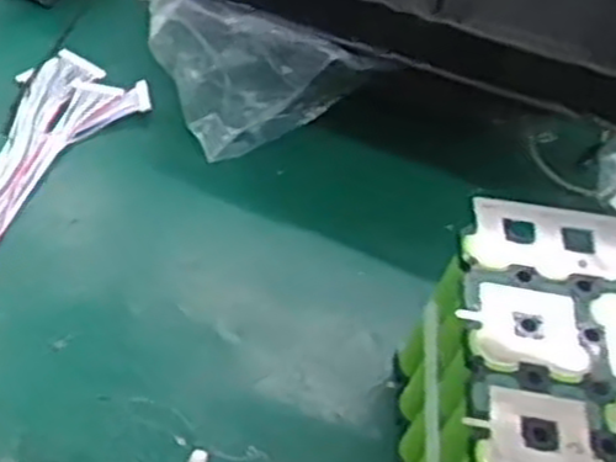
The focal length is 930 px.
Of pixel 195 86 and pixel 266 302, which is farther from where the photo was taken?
pixel 195 86

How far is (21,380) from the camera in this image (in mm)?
602

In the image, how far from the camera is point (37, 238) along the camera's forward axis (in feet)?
2.241

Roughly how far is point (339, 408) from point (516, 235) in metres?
0.162

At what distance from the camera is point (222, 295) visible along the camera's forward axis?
678 millimetres

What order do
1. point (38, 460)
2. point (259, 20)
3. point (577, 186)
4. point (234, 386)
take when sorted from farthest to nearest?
point (577, 186) → point (259, 20) → point (234, 386) → point (38, 460)

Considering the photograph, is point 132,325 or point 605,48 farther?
point 605,48

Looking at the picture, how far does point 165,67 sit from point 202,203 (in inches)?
5.06

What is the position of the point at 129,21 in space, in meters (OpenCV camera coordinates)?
(-0.157, -0.185, 0.821)

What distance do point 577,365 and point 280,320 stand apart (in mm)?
213

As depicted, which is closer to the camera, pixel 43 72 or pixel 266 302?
pixel 266 302

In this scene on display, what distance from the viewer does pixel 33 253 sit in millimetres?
673

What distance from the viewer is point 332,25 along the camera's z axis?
2.396 ft

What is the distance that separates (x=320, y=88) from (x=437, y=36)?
116mm

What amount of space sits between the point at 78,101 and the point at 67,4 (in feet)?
0.388

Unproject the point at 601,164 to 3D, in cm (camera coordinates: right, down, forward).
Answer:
(23.3, -5.3, 82.7)

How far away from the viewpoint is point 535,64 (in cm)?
69.5

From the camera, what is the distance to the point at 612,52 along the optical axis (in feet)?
2.486

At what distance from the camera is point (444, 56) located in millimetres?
715

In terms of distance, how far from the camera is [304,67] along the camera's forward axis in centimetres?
70.8

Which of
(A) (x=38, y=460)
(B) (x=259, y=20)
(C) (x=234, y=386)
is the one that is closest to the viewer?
(A) (x=38, y=460)

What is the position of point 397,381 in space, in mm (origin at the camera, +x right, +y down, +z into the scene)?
(60, 105, 670)

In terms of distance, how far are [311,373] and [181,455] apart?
0.116 m
